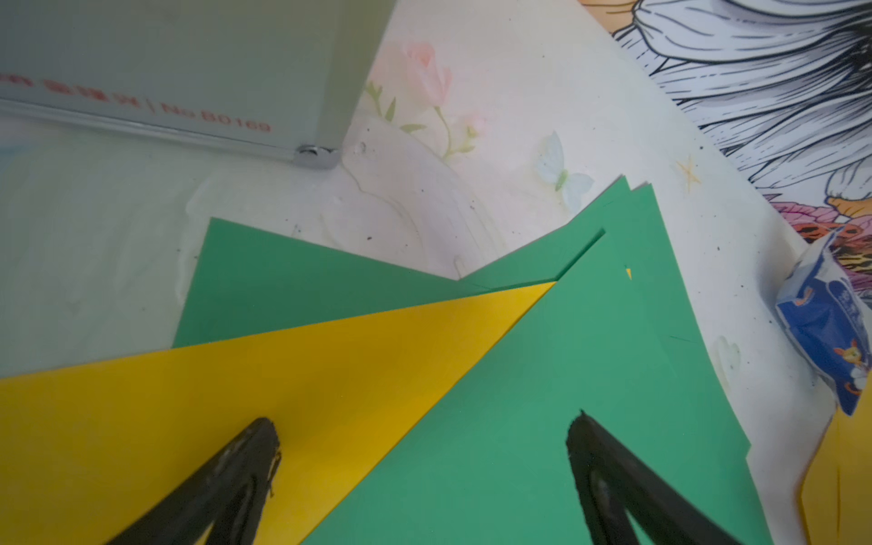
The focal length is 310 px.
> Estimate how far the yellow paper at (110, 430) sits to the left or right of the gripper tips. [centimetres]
About 8.4 centimetres to the left.
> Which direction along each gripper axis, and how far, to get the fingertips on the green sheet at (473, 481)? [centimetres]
It's 1.9 centimetres to the right, 4.3 centimetres down and 1.2 centimetres forward in the gripper's frame.
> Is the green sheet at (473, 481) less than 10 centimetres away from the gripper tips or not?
Yes
